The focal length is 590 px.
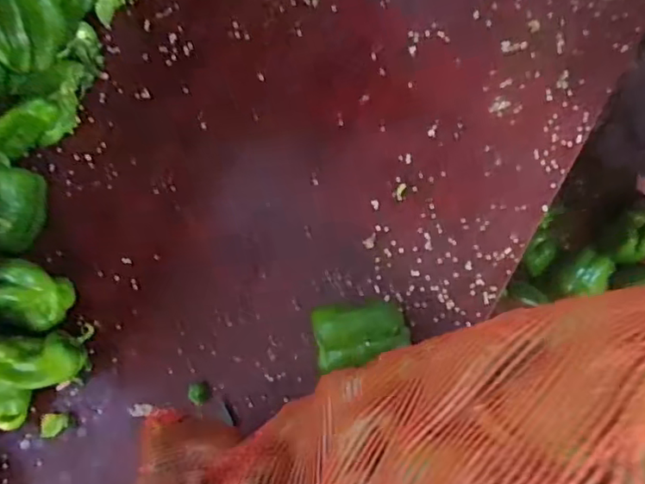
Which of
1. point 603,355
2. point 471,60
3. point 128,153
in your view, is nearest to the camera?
point 603,355

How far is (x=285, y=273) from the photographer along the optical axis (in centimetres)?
73.1

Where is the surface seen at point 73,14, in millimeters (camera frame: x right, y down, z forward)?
(-294, -265, 803)

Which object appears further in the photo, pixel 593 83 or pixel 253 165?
pixel 253 165

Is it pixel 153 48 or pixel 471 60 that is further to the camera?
pixel 153 48

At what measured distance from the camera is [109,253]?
791mm

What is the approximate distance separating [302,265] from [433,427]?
435 mm

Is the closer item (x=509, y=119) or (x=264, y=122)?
(x=509, y=119)

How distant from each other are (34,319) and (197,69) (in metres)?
0.37

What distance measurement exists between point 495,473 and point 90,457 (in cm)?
66.6

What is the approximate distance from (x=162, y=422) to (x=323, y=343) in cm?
18.7

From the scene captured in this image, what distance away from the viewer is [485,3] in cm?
73.4

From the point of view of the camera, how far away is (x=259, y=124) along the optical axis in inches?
30.46

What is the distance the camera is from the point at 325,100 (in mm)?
755

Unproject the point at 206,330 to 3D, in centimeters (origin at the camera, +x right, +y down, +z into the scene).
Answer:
(-14.1, 11.4, 74.4)

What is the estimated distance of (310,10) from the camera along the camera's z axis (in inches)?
30.79

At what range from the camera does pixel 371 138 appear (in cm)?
73.7

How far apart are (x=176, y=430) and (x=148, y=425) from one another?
1.09 inches

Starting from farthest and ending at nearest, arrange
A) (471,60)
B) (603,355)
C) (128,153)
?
(128,153) > (471,60) > (603,355)

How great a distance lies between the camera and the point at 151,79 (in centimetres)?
81.8

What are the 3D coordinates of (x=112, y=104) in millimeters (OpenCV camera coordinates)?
(-261, -166, 822)

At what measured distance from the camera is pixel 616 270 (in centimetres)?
90.5

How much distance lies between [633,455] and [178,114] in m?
0.71
